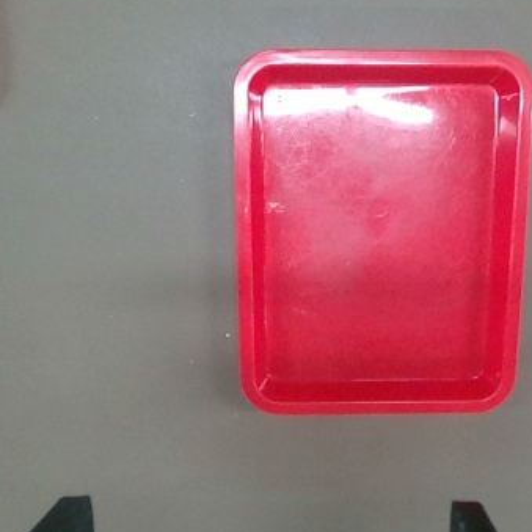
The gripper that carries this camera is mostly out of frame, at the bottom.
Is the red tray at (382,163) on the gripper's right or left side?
Right, that's it.
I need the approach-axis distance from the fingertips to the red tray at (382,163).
Around 41.9 cm forward.
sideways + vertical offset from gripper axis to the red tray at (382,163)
Move the gripper 7.4 cm right and 13.2 cm up.
